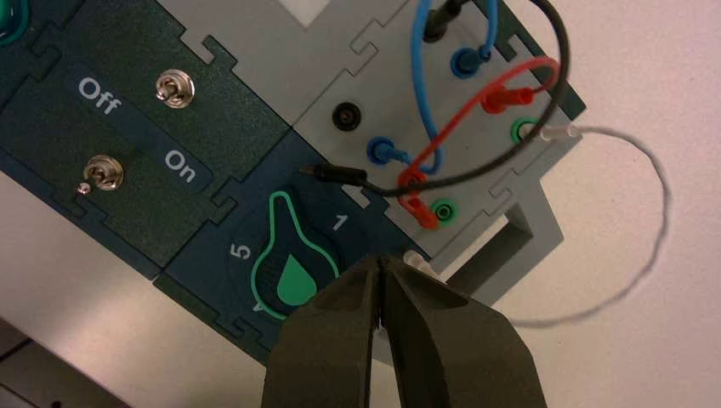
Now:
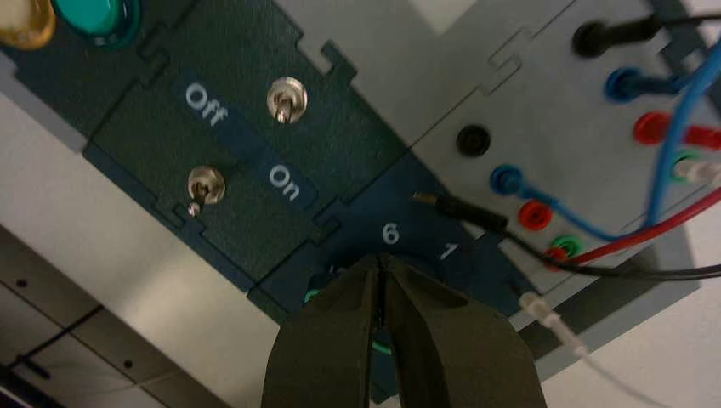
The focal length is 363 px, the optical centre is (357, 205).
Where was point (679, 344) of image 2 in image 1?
[586, 313]
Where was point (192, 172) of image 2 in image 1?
[90, 161]
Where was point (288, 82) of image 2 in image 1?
[175, 72]
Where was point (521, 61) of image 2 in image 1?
[377, 47]
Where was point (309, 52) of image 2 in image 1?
[193, 45]
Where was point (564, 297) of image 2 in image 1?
[450, 258]
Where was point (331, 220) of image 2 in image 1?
[227, 199]
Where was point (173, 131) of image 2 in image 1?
[68, 122]
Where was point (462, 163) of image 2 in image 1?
[340, 137]
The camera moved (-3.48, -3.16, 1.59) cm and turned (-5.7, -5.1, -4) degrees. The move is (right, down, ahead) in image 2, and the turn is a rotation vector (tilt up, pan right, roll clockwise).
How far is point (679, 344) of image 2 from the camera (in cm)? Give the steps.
Match in image 1: (586, 313)
Lens distortion: small
With the camera's turn undone = (586, 313) rotated by (5.7, 5.1, 4) degrees = (619, 297)
Disparity in x = 619 − 679 = -60 px
Pixels from centre = 619 − 357 = 262 px
Depth = (focal length × move right − pixels from centre × move ahead) / disparity = (363 × (-3.48) − 262 × 1.59) / (-60) = (-1263.24 − 416.58) / (-60) = -1679.82 / (-60) = 28.0 cm
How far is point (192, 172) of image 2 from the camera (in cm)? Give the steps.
Match in image 1: (90, 161)
Lens distortion: small
With the camera's turn undone = (90, 161) rotated by (5.7, 5.1, 4) degrees = (137, 111)
Disparity in y = 111 − 172 = -61 px
Pixels from centre = 111 − 205 = -94 px
Depth = (focal length × move down − pixels from centre × move ahead) / disparity = (363 × (-3.16) − (-94) × 1.59) / (-61) = (-1147.08 − (-149.46)) / (-61) = -997.62 / (-61) = 16.4 cm
